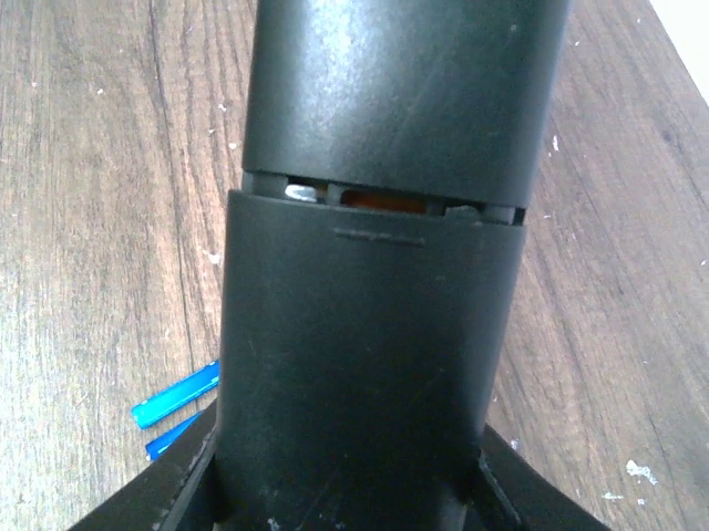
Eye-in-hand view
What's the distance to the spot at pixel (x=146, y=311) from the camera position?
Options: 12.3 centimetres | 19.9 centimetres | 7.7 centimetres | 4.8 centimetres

19.9 centimetres

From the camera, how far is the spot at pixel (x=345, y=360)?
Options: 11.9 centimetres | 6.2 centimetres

6.2 centimetres

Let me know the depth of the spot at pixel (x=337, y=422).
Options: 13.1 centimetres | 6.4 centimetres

6.4 centimetres

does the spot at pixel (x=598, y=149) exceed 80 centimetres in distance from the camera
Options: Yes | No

No

